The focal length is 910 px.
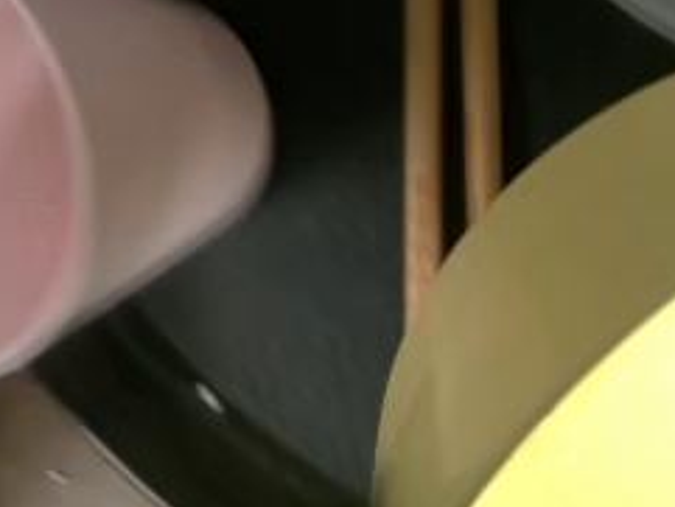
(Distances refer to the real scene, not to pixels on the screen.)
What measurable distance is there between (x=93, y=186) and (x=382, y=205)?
0.282 ft

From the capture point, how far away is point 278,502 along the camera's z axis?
9.50 inches

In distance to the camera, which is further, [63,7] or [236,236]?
[236,236]

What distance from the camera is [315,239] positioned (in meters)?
0.221

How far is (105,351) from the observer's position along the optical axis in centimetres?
25.1

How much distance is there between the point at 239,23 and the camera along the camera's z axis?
21.5 cm

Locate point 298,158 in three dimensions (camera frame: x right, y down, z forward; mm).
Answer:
(-9, -23, 217)

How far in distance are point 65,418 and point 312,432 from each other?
72mm

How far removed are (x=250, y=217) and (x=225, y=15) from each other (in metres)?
0.049

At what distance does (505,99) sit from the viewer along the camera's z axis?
7.63 inches

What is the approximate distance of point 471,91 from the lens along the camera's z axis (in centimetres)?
19.3

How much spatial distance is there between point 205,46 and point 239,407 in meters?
0.097

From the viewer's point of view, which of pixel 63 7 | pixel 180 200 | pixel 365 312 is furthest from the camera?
pixel 365 312

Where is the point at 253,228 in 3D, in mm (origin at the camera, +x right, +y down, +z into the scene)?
(-21, -6, 227)

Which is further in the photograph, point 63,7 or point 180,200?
point 180,200

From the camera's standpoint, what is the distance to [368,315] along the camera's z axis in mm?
220

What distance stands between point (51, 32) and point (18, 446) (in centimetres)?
17.6

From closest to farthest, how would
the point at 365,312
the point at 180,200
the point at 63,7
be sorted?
1. the point at 63,7
2. the point at 180,200
3. the point at 365,312

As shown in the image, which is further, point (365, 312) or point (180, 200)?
point (365, 312)

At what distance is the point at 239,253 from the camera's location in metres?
0.231

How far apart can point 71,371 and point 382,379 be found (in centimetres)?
8.8

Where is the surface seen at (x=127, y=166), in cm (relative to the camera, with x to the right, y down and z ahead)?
(-3.5, -1.4, 15.1)

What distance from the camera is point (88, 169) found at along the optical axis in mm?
139
